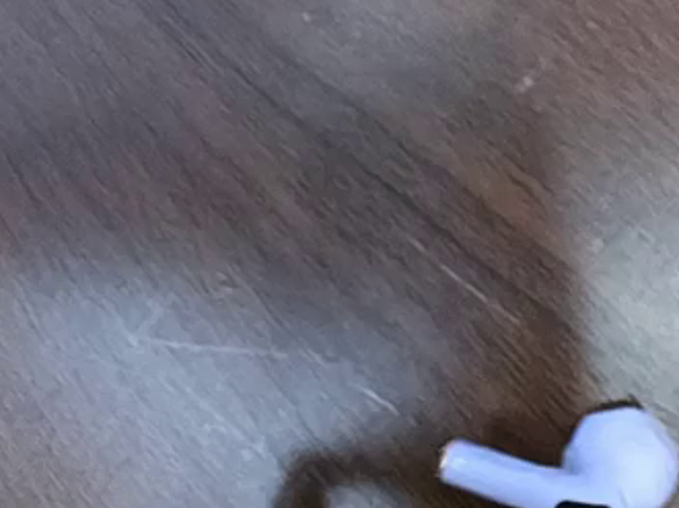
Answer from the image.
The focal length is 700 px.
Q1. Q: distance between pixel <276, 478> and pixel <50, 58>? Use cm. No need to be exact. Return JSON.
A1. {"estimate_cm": 9}

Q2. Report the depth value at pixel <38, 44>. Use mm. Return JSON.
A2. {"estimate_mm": 131}

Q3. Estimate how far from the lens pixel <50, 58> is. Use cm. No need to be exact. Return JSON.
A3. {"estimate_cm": 13}

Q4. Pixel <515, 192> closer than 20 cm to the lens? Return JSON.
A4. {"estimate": true}

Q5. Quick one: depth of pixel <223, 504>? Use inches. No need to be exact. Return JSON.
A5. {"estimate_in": 5}

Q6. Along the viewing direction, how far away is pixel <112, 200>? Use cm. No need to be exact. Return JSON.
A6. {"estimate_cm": 12}

